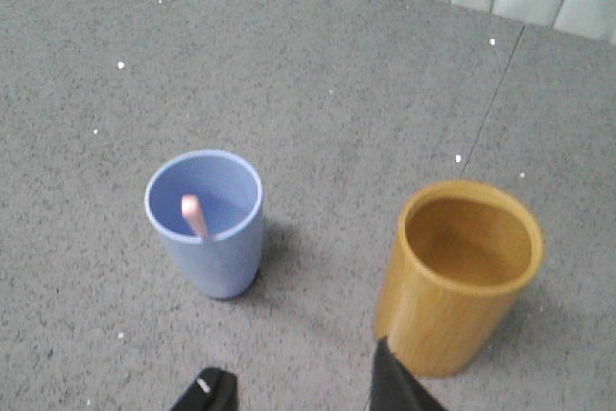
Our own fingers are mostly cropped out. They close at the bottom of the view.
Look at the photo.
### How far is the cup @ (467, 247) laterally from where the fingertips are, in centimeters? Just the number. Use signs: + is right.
11.5

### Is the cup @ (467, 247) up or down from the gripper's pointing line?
down

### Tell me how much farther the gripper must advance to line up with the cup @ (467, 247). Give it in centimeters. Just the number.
25.2

